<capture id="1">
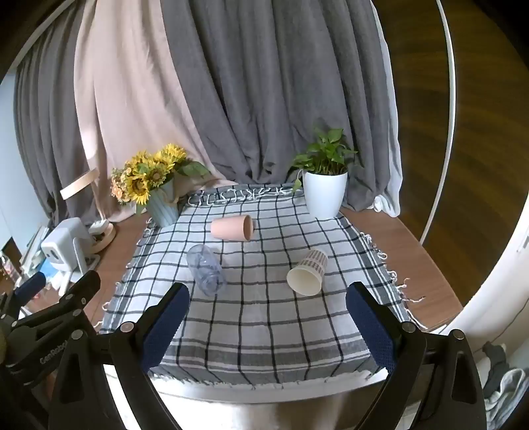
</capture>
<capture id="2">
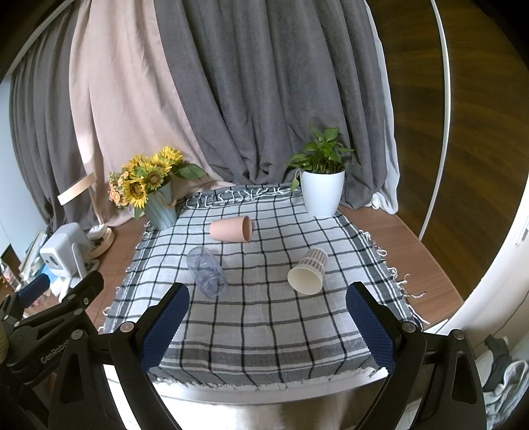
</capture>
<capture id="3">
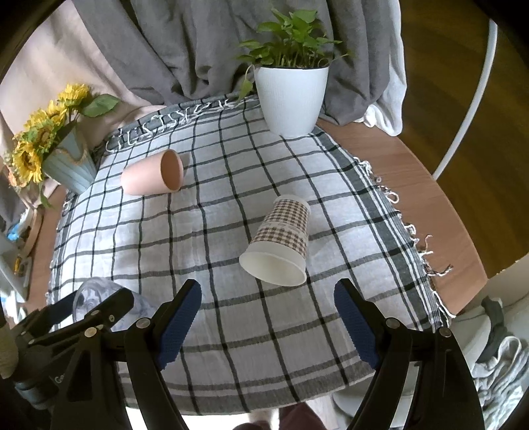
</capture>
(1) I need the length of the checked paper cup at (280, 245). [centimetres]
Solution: 10.3 centimeters.
